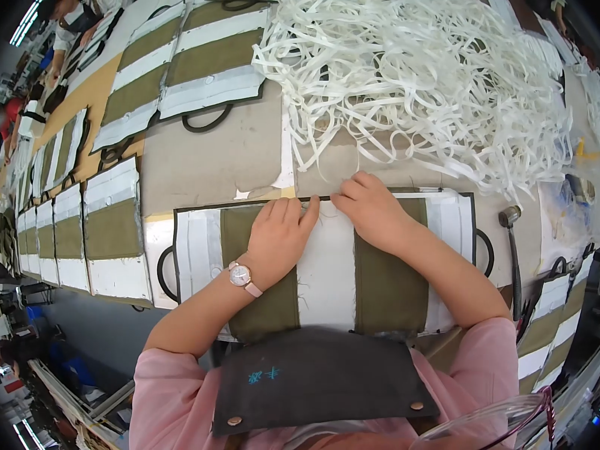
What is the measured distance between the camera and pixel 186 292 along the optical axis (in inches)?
14.34

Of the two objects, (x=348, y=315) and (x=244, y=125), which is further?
(x=244, y=125)

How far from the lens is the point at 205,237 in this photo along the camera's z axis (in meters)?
0.367

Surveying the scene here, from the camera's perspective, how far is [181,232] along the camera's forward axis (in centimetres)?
36.9

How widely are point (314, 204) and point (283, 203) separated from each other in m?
0.052

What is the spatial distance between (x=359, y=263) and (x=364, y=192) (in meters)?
0.113

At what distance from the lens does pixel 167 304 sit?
1.277 ft

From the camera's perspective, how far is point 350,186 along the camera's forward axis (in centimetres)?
30.2

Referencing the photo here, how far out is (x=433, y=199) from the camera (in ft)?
1.081

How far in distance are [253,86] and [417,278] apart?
433 mm

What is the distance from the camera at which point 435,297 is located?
0.323 metres

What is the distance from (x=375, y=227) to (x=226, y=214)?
233mm

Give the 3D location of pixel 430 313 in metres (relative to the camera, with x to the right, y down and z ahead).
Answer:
(0.219, 0.147, 0.320)

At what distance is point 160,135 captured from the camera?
1.293ft

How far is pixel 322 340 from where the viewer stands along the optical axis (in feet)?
1.017

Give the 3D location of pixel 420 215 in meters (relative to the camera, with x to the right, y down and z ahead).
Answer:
(0.191, -0.016, 0.333)

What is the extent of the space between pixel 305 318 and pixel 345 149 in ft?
0.913

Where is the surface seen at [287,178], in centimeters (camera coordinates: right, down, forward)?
(-1.9, -7.4, 36.6)

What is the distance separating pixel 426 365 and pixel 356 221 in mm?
224

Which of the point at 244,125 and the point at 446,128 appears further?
the point at 244,125
